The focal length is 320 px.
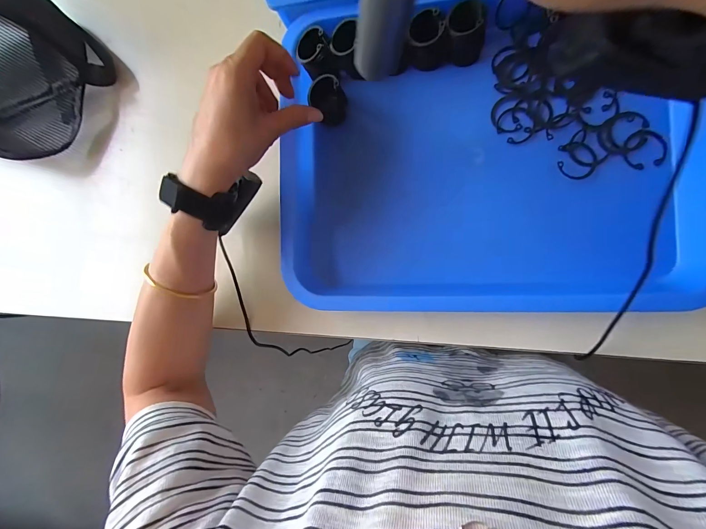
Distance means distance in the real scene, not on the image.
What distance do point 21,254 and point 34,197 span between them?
112 mm

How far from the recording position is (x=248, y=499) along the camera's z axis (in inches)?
8.52

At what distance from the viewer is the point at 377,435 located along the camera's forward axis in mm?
218

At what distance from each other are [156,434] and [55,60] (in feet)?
1.61

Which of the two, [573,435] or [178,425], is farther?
[178,425]

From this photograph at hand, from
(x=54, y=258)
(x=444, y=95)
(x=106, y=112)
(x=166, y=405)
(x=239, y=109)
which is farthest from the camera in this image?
(x=54, y=258)

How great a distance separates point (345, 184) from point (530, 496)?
11.43 inches

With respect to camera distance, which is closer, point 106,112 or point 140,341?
point 140,341

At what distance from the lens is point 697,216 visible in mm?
274

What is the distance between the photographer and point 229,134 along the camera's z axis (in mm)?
254

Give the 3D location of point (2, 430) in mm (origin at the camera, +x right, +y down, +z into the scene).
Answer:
(-1548, 735, 1426)

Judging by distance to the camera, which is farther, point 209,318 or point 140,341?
point 209,318

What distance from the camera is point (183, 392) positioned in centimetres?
30.7

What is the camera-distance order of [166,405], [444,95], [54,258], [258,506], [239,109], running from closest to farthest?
[258,506] → [239,109] → [166,405] → [444,95] → [54,258]

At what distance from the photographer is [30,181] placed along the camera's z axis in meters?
0.61

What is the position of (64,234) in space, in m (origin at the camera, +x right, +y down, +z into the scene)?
(-0.613, -0.064, 0.687)

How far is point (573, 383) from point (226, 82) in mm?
334

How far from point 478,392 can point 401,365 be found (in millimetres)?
74

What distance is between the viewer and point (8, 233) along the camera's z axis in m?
0.57

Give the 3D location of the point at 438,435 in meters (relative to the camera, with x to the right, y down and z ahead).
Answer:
(0.055, 0.111, 0.210)

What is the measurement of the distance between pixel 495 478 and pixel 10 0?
2.173ft

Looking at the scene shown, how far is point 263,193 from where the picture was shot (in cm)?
36.4

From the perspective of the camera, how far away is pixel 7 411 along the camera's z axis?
1447mm
